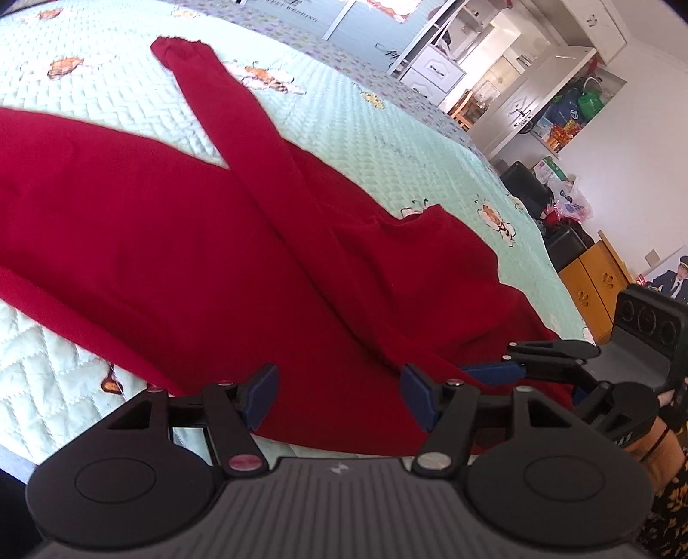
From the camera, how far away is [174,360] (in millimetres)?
132

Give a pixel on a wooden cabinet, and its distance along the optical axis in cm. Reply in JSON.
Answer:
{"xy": [597, 275], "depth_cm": 108.5}

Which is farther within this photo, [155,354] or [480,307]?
[480,307]

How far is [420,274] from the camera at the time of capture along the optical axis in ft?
0.861

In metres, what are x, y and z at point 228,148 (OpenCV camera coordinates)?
(-0.093, -0.121, 0.241)

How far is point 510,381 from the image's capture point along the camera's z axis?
0.665ft

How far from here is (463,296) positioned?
0.282 meters

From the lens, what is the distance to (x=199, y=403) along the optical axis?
0.312ft

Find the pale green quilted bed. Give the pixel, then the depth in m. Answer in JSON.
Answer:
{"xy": [388, 142], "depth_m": 0.525}

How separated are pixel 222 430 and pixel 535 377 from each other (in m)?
0.220

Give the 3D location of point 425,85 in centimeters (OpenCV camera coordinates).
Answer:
(64.9, -153.7, 196.7)

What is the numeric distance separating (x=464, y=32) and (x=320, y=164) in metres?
2.747

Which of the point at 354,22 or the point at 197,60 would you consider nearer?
the point at 197,60

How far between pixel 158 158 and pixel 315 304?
160 millimetres

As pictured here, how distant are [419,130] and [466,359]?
0.706 metres

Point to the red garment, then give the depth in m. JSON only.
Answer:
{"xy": [179, 241], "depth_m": 0.170}

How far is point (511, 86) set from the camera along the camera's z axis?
2.301m

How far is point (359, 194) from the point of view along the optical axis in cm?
31.2

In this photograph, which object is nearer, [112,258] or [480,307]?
[112,258]

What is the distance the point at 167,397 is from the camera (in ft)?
0.296
